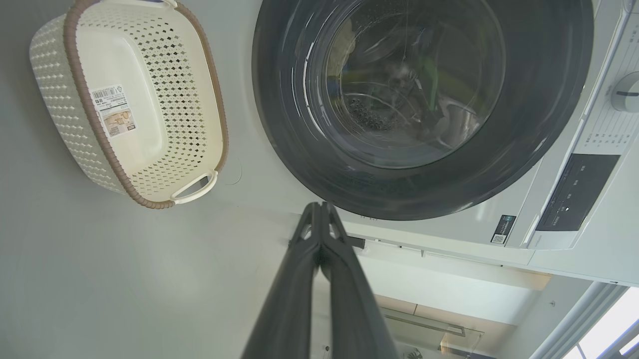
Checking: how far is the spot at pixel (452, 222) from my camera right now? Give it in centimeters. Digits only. 47.0
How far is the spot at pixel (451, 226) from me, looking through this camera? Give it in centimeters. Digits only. 46.9
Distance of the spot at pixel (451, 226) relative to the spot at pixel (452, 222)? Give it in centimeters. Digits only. 0.8
